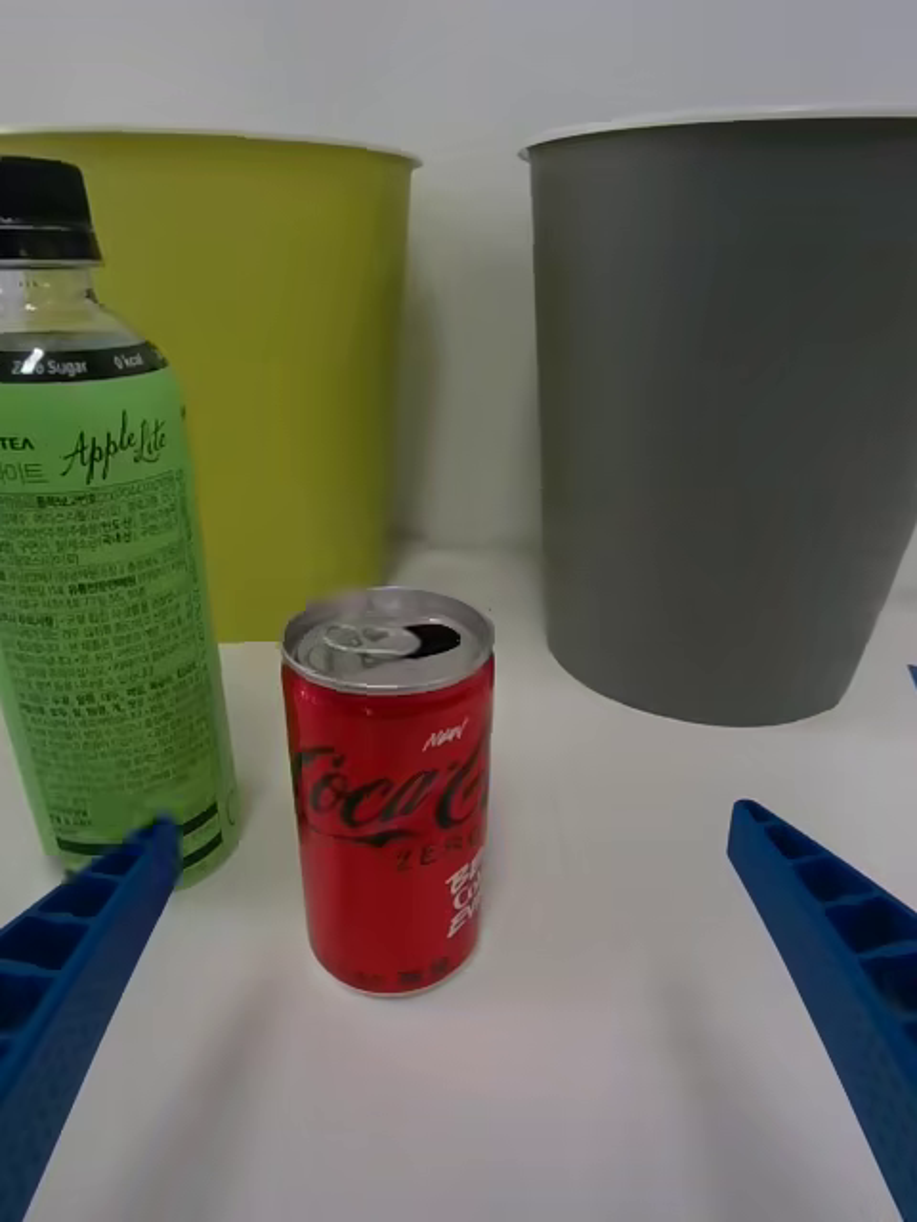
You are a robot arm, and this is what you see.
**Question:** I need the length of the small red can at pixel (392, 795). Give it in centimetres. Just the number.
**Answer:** 11.3

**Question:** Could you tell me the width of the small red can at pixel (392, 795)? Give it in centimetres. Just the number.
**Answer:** 4.9

